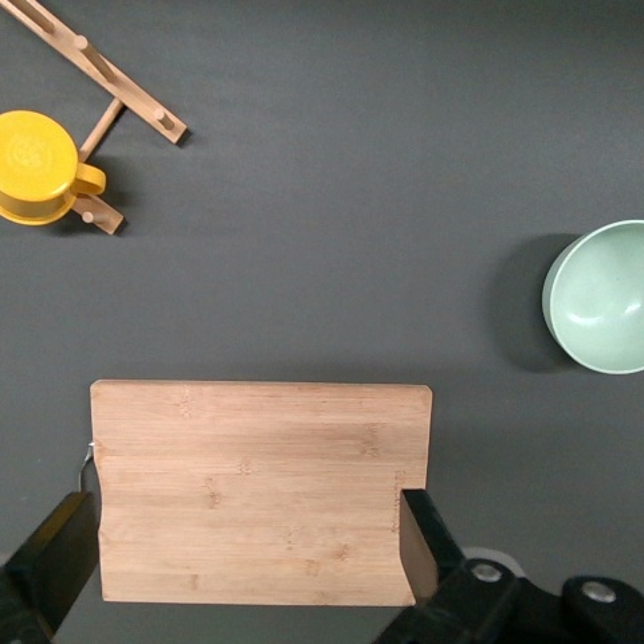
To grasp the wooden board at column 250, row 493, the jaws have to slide left.
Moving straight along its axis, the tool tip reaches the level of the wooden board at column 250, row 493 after 345 mm.
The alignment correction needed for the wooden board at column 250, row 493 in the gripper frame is 23 mm to the left and 134 mm down.
